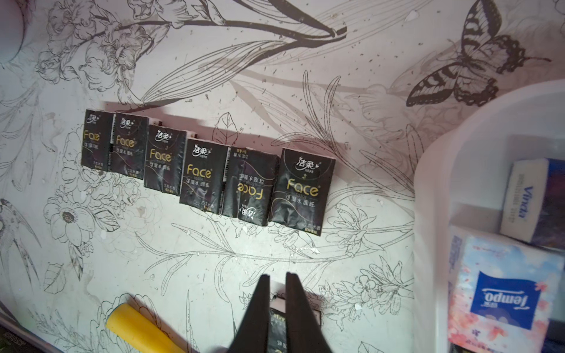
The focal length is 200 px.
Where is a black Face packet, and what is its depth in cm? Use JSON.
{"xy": [207, 156], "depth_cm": 18.9}
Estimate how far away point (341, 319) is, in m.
0.18
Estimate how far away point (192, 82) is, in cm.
21.7
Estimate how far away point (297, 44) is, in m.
0.19
